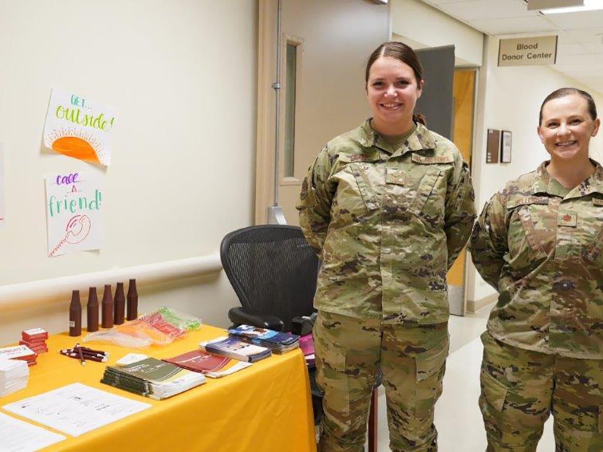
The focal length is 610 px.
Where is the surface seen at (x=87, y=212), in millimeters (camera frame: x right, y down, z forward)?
(-826, -53, 2352)

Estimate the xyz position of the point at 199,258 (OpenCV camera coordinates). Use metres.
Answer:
(-0.47, 0.15, 2.84)

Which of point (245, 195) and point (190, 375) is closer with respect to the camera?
point (190, 375)

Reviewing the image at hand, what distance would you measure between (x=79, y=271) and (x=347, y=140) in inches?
46.0

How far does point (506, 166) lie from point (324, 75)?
146 inches

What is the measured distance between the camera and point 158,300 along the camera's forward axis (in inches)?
106

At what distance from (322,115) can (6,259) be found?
1.94 meters

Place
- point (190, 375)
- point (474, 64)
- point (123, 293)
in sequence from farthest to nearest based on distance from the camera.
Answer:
point (474, 64), point (123, 293), point (190, 375)

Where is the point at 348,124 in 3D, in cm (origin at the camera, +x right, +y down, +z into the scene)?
(29, -62, 372)

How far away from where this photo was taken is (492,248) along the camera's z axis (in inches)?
80.1

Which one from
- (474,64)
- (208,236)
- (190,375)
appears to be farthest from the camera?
(474,64)

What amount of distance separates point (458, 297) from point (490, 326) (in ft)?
13.4

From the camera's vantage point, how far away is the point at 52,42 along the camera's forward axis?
2171 millimetres

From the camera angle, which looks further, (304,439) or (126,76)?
(126,76)

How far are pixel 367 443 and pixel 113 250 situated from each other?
1500mm

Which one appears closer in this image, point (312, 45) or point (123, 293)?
point (123, 293)

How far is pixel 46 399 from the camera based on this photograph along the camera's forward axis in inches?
63.0

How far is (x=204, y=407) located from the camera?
66.3 inches

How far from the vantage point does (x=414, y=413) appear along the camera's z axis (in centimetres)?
192

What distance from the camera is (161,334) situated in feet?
7.24

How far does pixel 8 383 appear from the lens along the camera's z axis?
5.38 ft

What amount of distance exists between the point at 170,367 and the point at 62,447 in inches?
19.9

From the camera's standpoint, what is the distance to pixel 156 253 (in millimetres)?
2661
